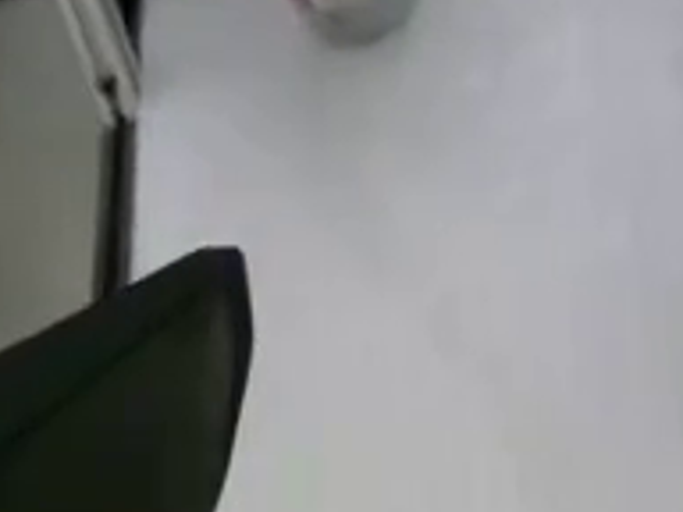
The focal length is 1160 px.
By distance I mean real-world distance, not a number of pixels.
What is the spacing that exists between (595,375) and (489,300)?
54 millimetres

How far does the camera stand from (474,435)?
1.444 feet

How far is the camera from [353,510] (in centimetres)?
44.7

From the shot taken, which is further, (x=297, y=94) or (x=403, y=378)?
(x=297, y=94)

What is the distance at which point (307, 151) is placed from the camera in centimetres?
52.8

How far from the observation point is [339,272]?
0.49m

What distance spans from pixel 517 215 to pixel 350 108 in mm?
101

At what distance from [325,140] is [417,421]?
14.1cm

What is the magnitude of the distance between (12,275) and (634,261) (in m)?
0.29

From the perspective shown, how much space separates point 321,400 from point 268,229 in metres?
0.09

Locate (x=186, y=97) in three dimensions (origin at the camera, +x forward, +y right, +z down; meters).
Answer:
(0.570, -0.071, -0.076)

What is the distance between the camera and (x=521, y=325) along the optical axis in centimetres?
45.2

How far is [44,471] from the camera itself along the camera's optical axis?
7.5cm

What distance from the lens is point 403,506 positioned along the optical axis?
0.44 meters

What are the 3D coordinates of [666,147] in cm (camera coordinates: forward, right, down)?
(46.0, 13.2, -4.4)

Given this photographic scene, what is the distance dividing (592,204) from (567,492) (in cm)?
11.5

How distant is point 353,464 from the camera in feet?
1.49

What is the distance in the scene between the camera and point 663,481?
1.329ft

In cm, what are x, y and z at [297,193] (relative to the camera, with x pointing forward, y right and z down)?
(52.0, -1.8, -2.8)
